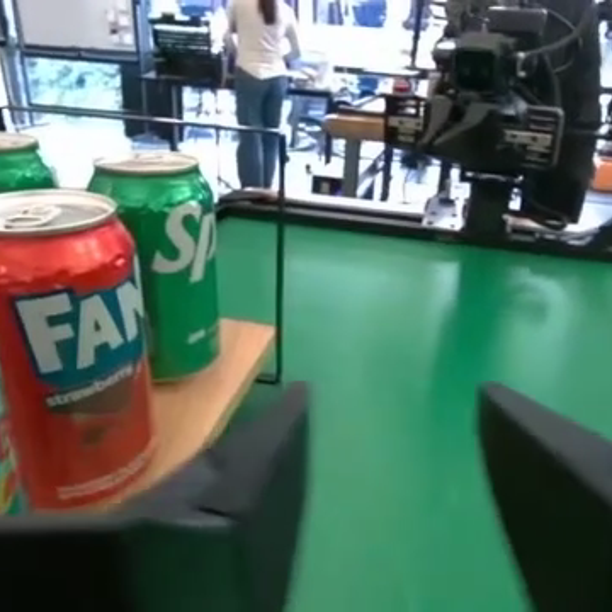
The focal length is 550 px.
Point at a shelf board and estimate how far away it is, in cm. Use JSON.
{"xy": [196, 402], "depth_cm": 31.3}
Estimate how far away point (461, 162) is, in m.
0.554
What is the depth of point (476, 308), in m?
0.594
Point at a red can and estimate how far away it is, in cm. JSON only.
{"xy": [50, 238], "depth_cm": 18.9}
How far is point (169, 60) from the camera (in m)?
3.886
